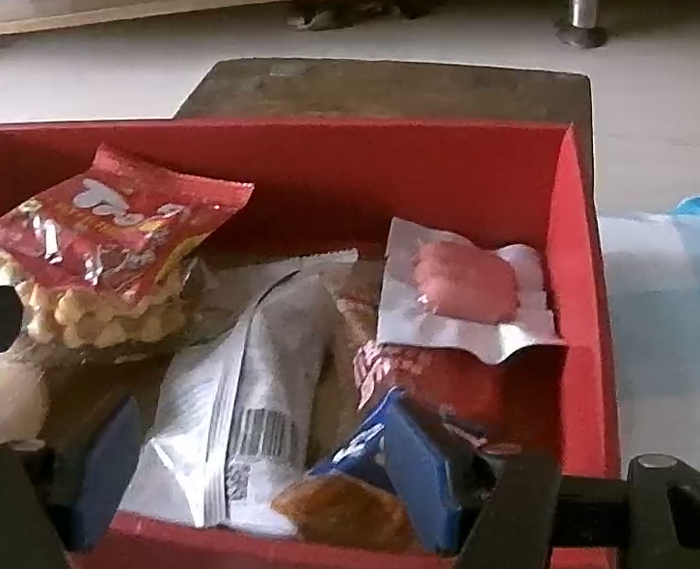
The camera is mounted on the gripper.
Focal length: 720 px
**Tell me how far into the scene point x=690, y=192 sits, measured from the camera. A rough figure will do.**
Close to 72 cm.

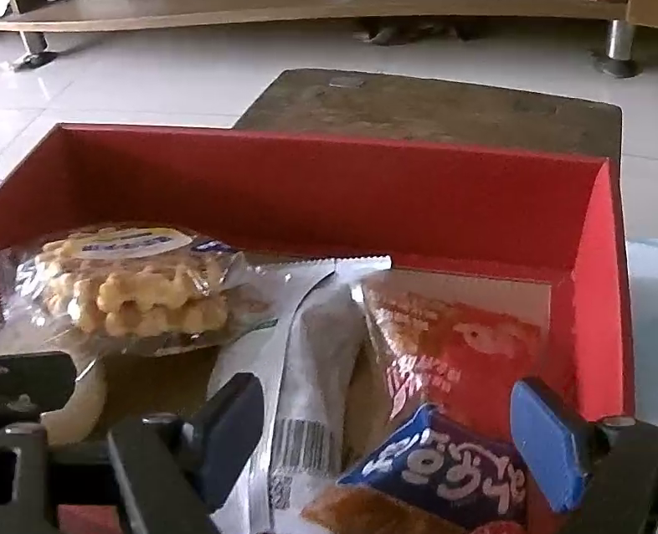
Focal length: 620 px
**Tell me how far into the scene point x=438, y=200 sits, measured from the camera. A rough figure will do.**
Close to 28 cm.

